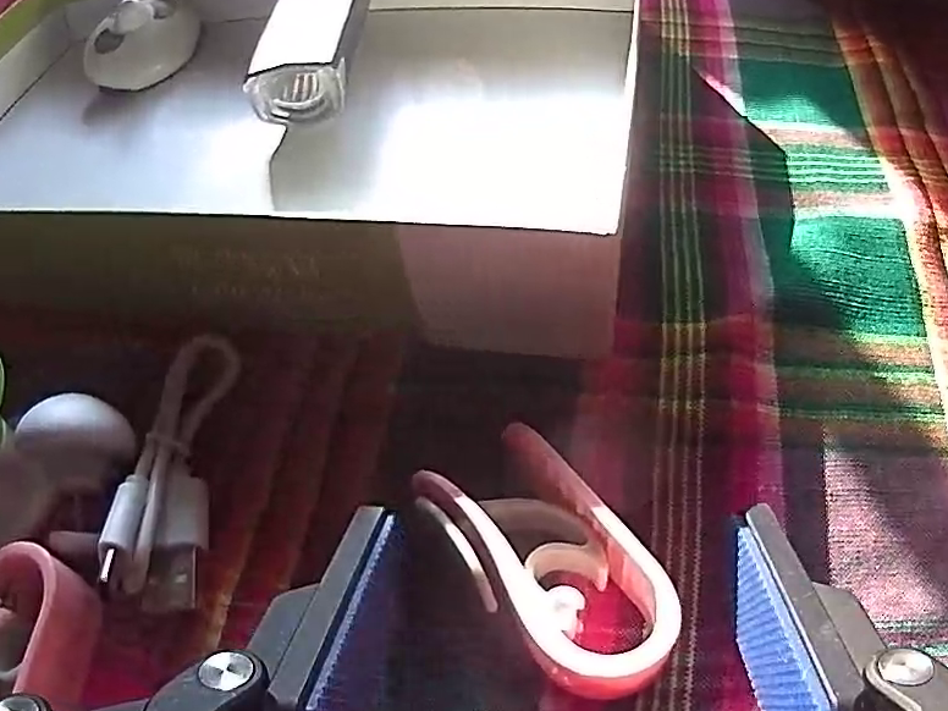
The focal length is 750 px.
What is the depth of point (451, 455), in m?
0.137
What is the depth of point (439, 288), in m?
0.136
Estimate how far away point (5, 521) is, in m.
0.122
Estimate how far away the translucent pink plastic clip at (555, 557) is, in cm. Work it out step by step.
True size ≈ 2.5 cm
Edge pixels: (497, 611), (609, 509)
Apparent size = √((609 − 497)² + (611 − 509)²) = 151 px
Depth = focal length × true size / apparent size = 750 × 2.5 / 151 = 12.4 cm
